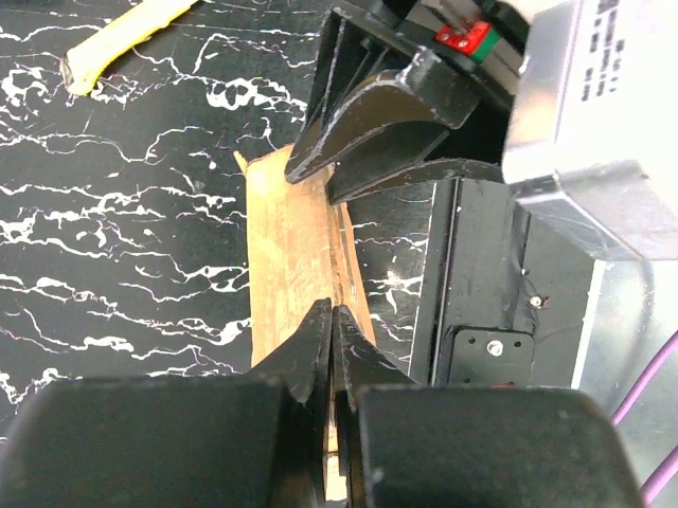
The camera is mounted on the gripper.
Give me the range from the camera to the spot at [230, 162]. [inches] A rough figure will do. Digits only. 14
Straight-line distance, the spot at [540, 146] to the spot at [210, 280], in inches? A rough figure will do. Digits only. 14
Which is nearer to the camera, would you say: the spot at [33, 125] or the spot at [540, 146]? spot at [540, 146]
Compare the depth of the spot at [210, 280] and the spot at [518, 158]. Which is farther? spot at [210, 280]
